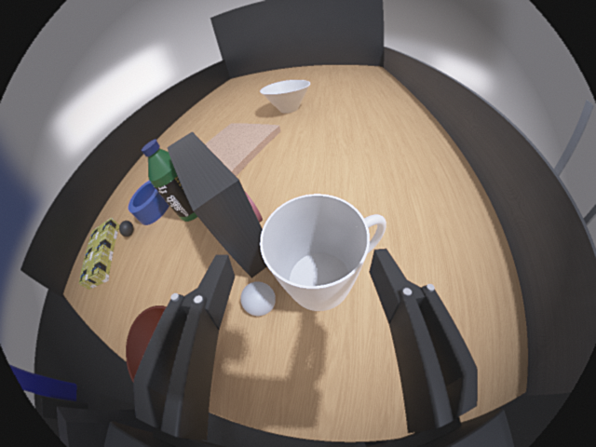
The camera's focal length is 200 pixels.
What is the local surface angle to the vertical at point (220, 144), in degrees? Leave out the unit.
90

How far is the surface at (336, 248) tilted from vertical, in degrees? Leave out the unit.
3

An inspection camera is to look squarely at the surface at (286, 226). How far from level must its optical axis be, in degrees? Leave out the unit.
1

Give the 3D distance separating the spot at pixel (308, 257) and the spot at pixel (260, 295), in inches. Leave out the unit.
3.5

